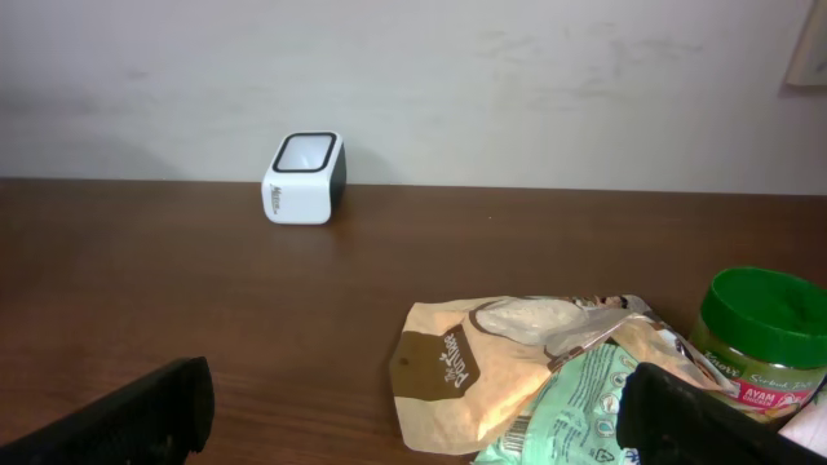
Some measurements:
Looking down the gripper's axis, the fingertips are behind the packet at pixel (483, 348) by 16.0cm.
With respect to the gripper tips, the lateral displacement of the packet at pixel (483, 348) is 5.0cm right.
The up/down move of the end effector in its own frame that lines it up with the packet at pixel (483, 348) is 12.4cm down.
